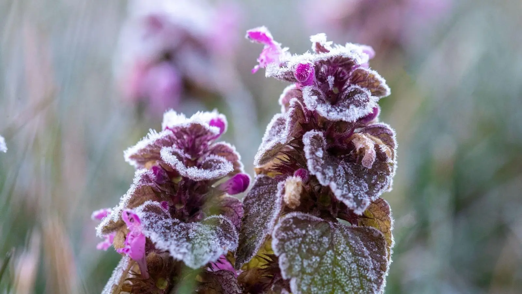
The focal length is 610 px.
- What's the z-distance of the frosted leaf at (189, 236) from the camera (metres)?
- Roughly 0.079 metres.
